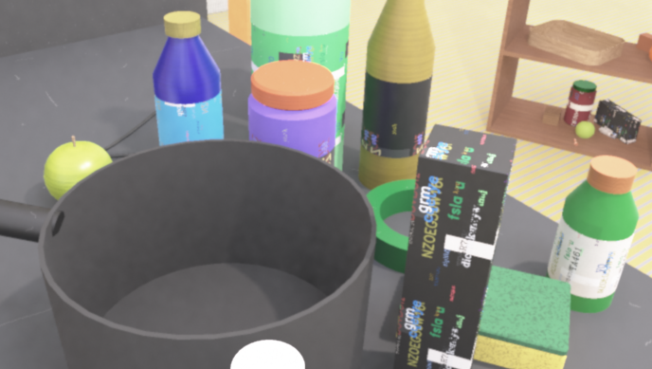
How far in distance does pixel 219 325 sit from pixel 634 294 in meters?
0.32

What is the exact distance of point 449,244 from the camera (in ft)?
1.24

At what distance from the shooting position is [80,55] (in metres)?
0.92

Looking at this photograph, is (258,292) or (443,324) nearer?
(443,324)

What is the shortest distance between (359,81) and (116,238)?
2.38 metres

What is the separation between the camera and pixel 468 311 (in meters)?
0.40

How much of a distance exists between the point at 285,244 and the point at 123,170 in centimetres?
13.6

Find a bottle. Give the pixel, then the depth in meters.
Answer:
[595,234], 0.489 meters

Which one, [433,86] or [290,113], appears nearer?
[290,113]

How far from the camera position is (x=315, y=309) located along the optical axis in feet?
1.16

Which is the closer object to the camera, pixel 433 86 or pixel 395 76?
pixel 395 76

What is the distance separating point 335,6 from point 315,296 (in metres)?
0.24

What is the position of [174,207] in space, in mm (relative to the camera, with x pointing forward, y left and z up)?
(514, 114, -17)

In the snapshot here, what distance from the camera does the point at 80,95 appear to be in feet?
2.67

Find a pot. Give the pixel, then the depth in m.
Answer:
(192,264), 0.547 m

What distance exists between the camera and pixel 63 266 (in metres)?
0.43

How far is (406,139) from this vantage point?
62.3cm

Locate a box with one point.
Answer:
(449, 258)

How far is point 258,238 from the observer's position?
21.24 inches

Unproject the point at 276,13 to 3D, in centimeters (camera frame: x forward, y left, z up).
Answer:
(56.2, 4.1, 14.1)
